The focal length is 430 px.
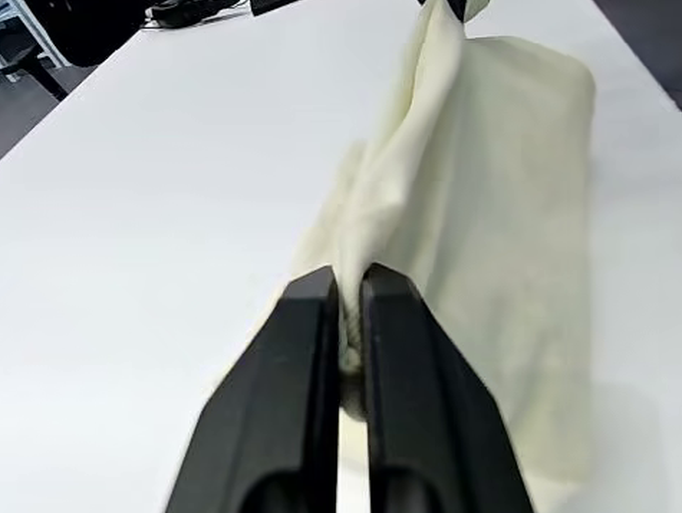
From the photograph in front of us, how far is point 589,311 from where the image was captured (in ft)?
0.65

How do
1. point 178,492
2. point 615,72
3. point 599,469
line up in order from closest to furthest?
1. point 178,492
2. point 599,469
3. point 615,72

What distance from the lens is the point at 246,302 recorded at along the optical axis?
0.29 meters

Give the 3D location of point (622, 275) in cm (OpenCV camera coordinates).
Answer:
(14.5, 1.0, 21.2)

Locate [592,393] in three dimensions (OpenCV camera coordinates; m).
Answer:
(0.107, 0.058, 0.174)

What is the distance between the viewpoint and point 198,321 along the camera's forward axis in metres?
0.29

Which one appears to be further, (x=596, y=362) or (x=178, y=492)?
(x=596, y=362)

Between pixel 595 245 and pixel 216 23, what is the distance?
30.73 inches

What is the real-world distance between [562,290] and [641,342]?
1.58 inches

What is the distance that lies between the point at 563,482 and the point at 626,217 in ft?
0.52

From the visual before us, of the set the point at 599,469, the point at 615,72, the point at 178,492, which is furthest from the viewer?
the point at 615,72

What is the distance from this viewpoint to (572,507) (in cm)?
15.1

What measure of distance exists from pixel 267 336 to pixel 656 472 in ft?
0.55

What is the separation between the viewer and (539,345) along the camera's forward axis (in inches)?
7.18

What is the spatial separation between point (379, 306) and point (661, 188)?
0.837 feet

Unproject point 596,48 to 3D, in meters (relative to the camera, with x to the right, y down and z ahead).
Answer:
(0.227, -0.184, 0.372)

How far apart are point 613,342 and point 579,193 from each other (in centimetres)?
9.7

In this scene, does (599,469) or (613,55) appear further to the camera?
(613,55)

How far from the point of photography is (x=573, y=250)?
0.22 m

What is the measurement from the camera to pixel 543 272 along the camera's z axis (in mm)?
208

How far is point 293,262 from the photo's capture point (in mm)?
303

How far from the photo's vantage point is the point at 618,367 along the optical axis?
18.1cm
